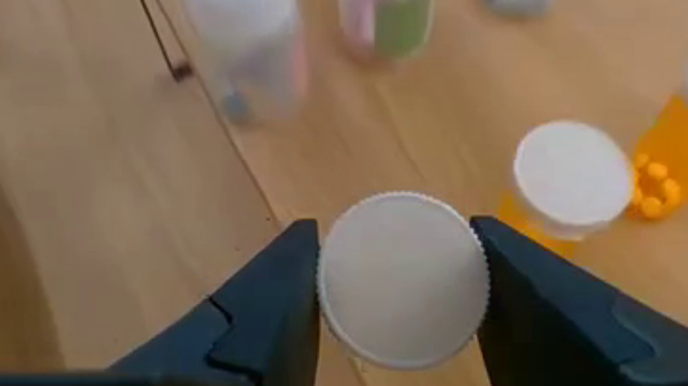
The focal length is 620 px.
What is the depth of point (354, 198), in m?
0.200
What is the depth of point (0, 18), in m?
0.427
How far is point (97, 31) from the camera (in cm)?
42.1
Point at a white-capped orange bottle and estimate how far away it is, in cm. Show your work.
Pixel: (405, 278)
Edges: (392, 193), (414, 369)
Apparent span = sqrt((414 - 392)**2 + (369 - 193)**2) = 177 px
Real span ~ 2.5 cm
Distance = focal length * real span / apparent span = 620 * 2.5 / 177 = 8.8 cm
